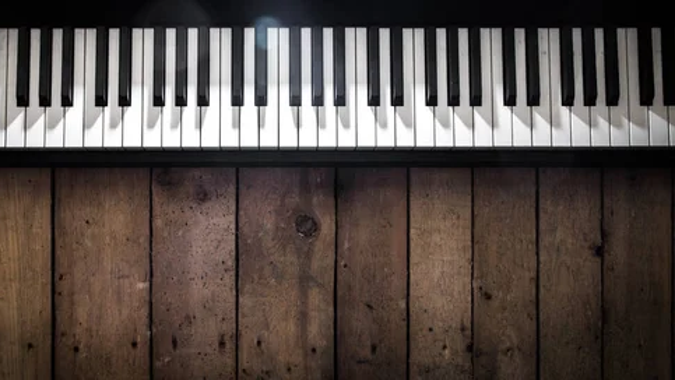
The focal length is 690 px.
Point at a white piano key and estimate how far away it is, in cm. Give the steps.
Location: (249, 94)
Endpoints: (249, 28), (249, 148)
Size in pixels = 148 − 28 = 120 px
Actual size ≈ 14.6 cm
Distance = focal length × actual size / size in pixels = 690 × 14.6 / 120 = 84.0 cm
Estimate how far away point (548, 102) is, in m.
0.843
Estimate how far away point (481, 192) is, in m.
0.955
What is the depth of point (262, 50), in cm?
85.0
